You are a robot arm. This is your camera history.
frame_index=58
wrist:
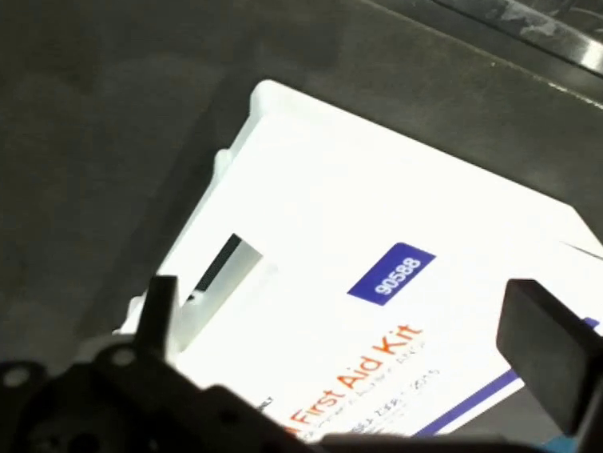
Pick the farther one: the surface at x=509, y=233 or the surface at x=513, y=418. My answer is the surface at x=513, y=418.
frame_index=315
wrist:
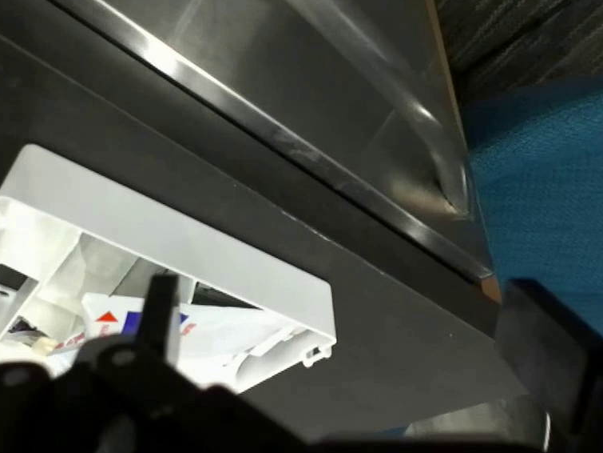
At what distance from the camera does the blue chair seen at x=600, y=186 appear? Its depth is about 99.1 centimetres.
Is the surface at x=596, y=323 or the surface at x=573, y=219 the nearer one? The surface at x=573, y=219, I think.
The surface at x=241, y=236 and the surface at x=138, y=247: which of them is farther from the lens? The surface at x=241, y=236 is the more distant one.
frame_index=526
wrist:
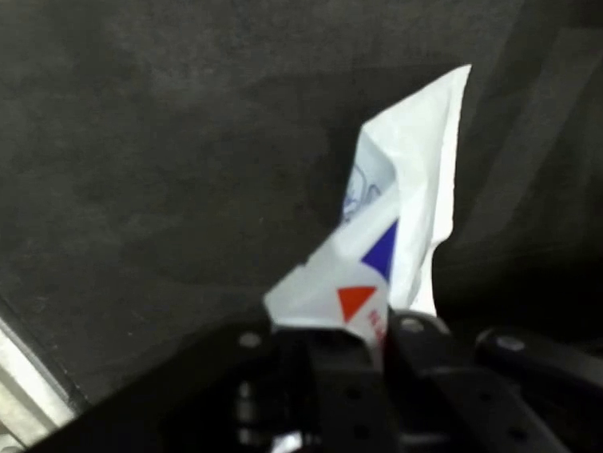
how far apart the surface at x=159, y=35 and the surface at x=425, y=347 Roughly 11.6 centimetres in a straight line.
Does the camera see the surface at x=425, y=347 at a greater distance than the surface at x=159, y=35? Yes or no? No
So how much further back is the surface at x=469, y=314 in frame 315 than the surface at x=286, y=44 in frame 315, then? About 8.2 centimetres.
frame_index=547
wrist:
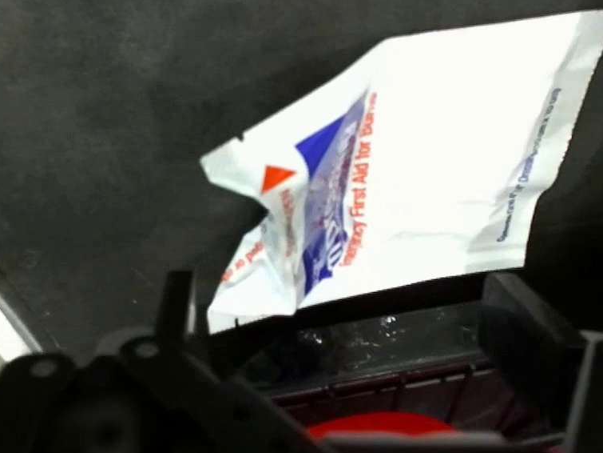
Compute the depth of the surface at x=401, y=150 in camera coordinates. Close to 20.5 centimetres.
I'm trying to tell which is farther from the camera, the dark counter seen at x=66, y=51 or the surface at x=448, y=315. The more distant is the surface at x=448, y=315.
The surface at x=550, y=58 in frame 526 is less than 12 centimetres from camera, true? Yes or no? No
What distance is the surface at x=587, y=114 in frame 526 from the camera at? About 24.3 centimetres from the camera.
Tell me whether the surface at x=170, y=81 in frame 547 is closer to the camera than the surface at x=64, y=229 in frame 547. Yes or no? Yes
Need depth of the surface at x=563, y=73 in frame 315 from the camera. It's about 132.1 centimetres away.
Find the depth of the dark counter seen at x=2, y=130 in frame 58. Close to 27.0 centimetres.
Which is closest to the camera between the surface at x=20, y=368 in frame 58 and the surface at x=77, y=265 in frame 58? It looks like the surface at x=20, y=368 in frame 58 is nearer.
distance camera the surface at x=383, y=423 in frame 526 9.0 centimetres.
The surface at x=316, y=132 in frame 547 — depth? Close to 18.6 centimetres.
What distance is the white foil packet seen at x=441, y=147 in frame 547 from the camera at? Depth: 20.9 centimetres.
